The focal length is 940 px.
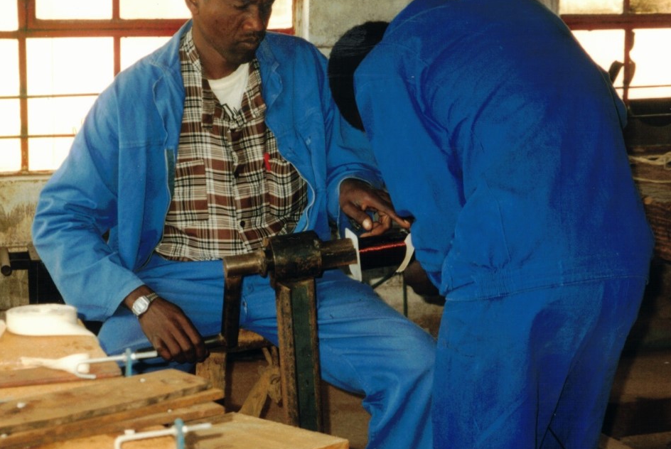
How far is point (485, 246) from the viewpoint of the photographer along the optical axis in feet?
6.78

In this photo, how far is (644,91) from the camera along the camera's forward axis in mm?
5401

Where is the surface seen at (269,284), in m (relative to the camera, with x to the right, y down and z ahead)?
(-0.20, 0.19, 2.90)

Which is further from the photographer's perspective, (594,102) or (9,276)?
(9,276)

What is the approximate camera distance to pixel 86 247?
2.72m

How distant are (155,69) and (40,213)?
0.56m

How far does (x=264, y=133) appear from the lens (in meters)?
2.98

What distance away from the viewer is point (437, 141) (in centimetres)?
217

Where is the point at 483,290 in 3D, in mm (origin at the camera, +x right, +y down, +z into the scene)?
(328, 145, 2081)

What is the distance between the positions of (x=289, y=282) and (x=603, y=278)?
82cm

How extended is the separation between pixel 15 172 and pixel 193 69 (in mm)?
1755

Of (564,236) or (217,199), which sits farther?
(217,199)

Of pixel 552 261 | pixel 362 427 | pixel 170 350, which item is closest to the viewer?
pixel 552 261

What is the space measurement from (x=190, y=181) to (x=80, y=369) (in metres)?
1.34

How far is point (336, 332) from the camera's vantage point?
109 inches

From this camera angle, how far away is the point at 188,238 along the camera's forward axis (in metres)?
2.90

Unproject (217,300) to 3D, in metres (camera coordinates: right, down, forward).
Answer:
(-0.36, 0.23, 2.84)

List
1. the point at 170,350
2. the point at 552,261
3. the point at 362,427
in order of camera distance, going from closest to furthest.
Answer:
1. the point at 552,261
2. the point at 170,350
3. the point at 362,427

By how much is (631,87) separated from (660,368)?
170 centimetres

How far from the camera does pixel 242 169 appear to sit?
294 centimetres

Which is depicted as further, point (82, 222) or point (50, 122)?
point (50, 122)

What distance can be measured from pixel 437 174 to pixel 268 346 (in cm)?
104

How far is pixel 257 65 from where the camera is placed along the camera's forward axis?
9.92 feet
